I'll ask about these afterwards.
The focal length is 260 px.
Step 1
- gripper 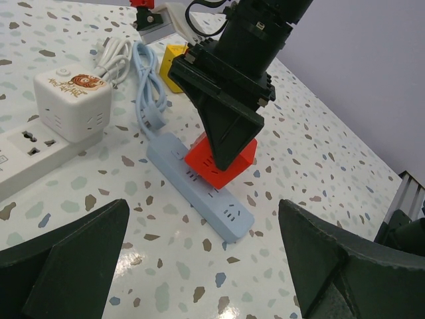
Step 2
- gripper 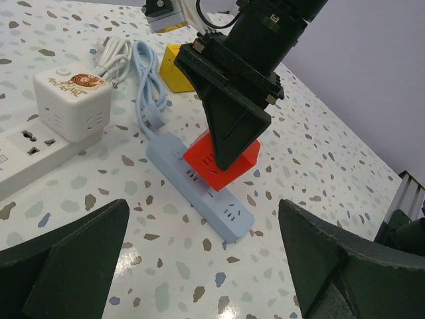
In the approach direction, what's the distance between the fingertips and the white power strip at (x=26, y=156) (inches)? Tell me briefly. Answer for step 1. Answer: Roughly 4 inches.
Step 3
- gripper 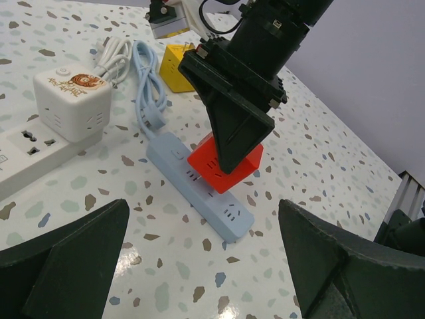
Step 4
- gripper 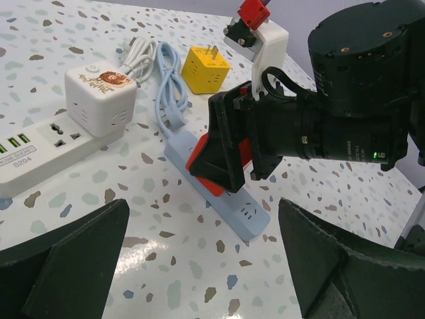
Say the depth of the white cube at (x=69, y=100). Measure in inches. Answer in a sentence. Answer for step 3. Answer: The white cube at (x=69, y=100) sits about 10 inches away.
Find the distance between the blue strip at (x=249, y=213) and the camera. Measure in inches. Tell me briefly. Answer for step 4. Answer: Estimated at 13 inches.
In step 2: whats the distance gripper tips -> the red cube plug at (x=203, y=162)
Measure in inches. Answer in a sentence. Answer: I estimate 6 inches.
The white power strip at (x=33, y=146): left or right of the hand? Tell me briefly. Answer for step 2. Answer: Left, I think.
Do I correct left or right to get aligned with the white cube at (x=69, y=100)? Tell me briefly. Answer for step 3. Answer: Left, judging by the image.
